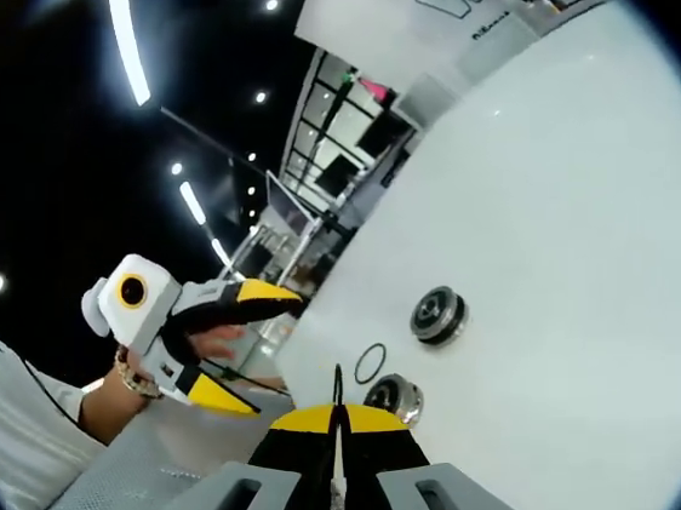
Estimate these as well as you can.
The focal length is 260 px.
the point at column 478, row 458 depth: 3 inches
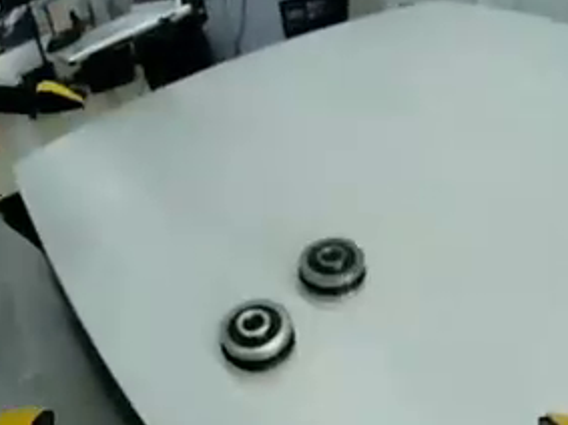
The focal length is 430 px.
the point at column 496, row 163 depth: 14 inches
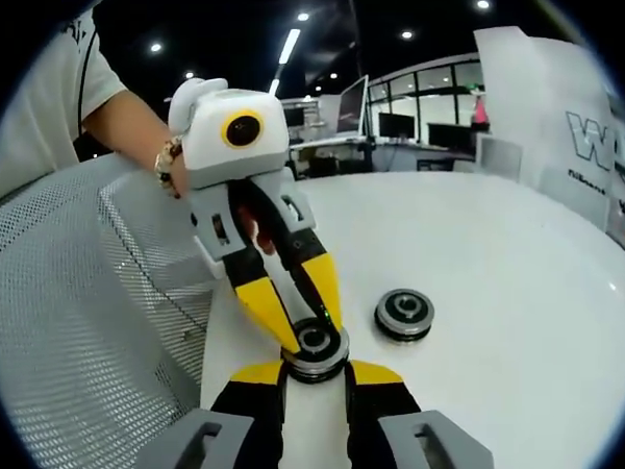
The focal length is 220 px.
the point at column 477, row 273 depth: 7 inches
